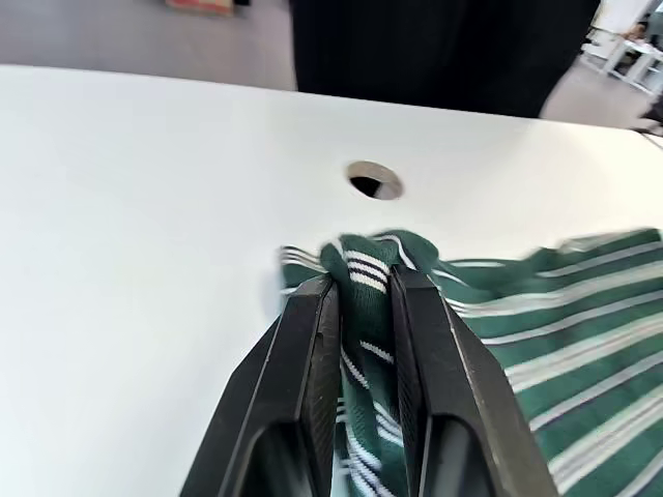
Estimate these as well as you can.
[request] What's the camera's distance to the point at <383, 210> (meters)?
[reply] Approximately 0.252m.
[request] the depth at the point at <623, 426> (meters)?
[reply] It's 0.157m away.
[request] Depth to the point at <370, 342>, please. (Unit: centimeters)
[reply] That's 8.2cm.
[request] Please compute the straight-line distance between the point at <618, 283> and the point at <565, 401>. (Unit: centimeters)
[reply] Approximately 12.6cm.
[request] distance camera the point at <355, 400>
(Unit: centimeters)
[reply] That's 8.9cm.
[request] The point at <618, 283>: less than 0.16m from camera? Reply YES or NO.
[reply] NO
